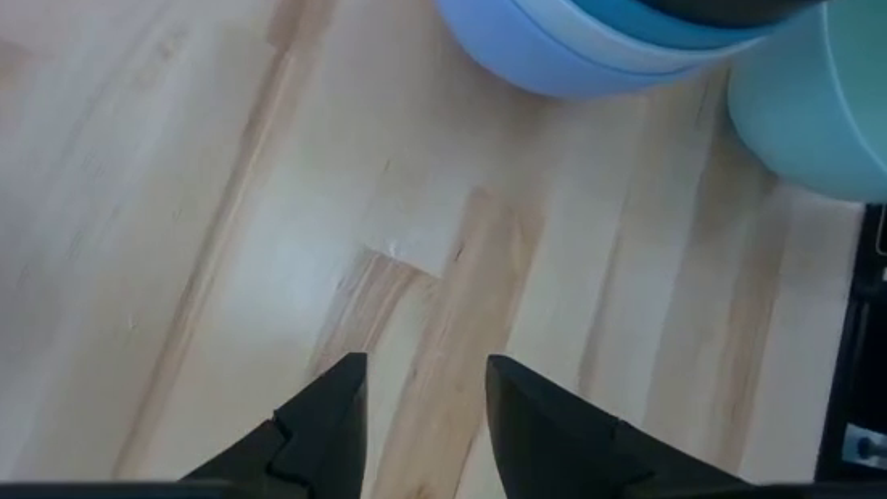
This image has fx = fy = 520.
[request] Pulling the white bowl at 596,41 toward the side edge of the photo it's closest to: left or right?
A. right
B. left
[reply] A. right
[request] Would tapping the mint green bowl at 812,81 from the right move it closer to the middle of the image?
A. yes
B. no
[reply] A. yes
